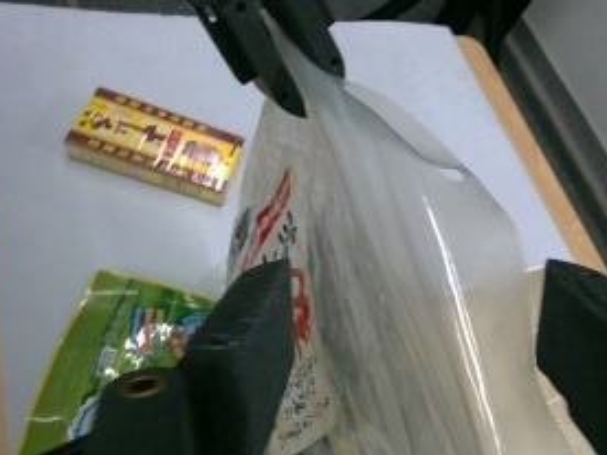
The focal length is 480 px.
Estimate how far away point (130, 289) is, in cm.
32.1
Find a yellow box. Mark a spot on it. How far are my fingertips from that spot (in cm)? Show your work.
Where the fingertips would meet: pixel (414, 291), depth ≈ 11.2 cm
Yellow box: pixel (130, 137), depth ≈ 37.0 cm
Ahead = object depth - fingertip depth = 37.0 - 11.2 = 25.8 cm
Right of the fingertips ≈ -20.0 cm
Down from the fingertips ≈ -10.4 cm
Distance = sqrt(ahead^2 + right^2 + down^2) = sqrt(25.8^2 + (-20.0)^2 + (-10.4)^2) = 34.3 cm
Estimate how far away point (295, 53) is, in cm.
14.5
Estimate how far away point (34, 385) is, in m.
0.300
